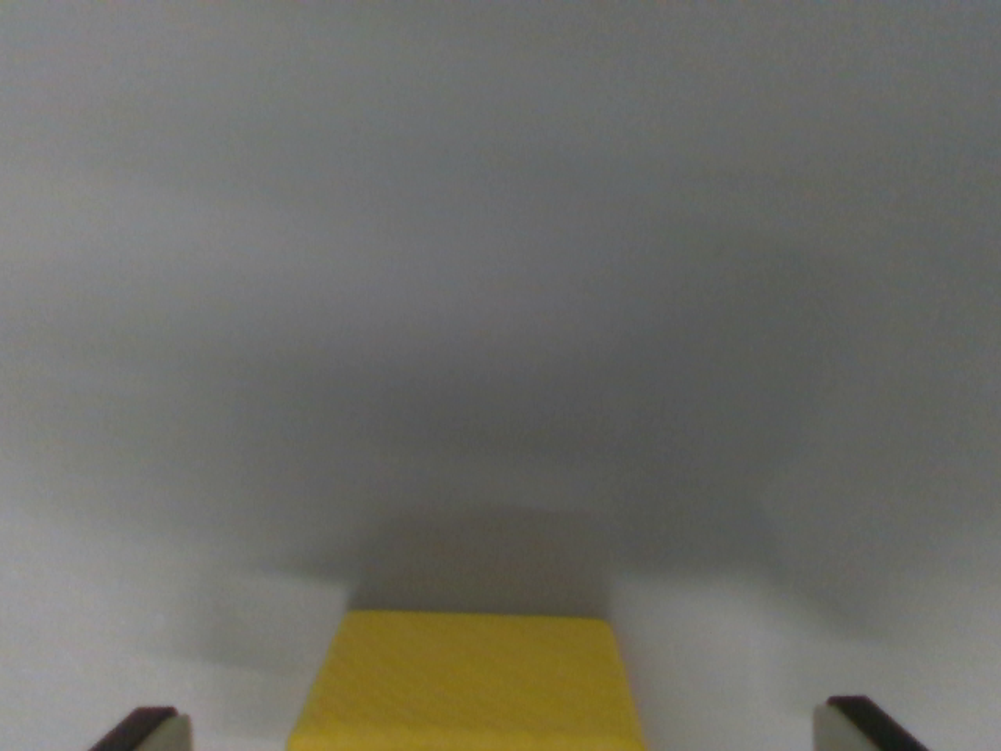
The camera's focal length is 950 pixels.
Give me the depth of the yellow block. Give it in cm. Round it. 13
